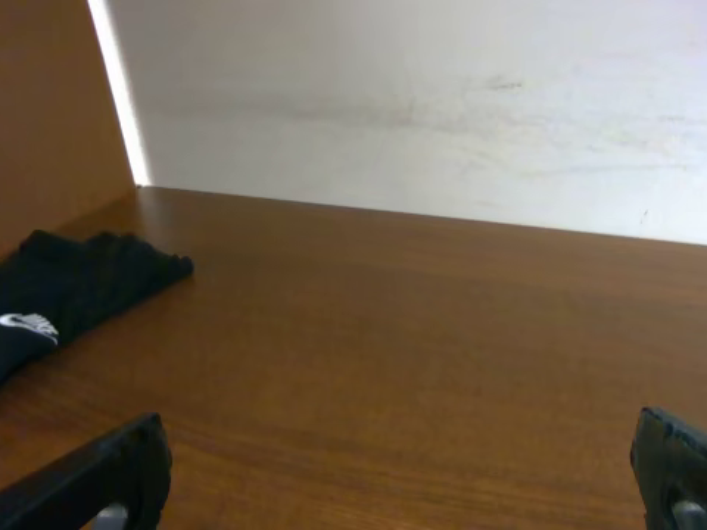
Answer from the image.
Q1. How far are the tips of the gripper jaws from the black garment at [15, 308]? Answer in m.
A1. Estimated at 0.425 metres.

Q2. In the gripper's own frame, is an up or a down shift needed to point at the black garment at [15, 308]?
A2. Shift down.

